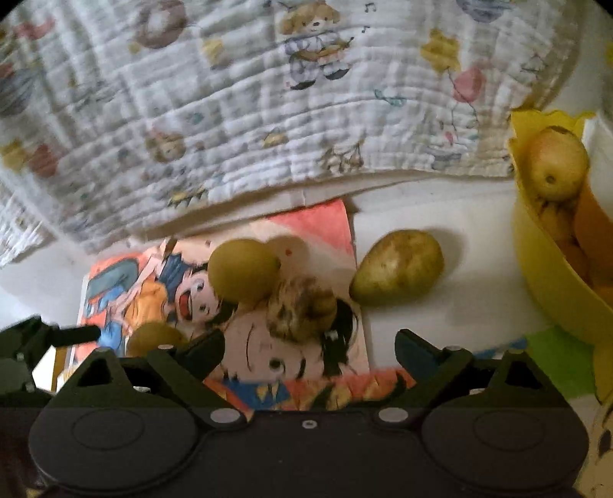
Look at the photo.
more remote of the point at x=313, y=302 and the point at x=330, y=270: The point at x=330, y=270.
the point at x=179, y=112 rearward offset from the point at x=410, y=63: 2.4 centimeters.
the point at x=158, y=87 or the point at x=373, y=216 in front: The point at x=158, y=87.
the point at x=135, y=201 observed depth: 19.3 centimeters.
